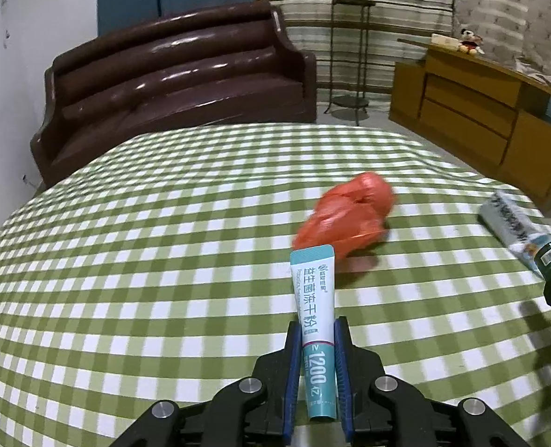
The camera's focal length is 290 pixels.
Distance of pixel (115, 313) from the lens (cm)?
18.4 cm.
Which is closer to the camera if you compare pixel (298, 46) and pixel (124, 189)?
Pixel (124, 189).
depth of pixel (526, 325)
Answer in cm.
13.3 cm.
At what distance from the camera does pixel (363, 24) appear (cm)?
163.6 cm.
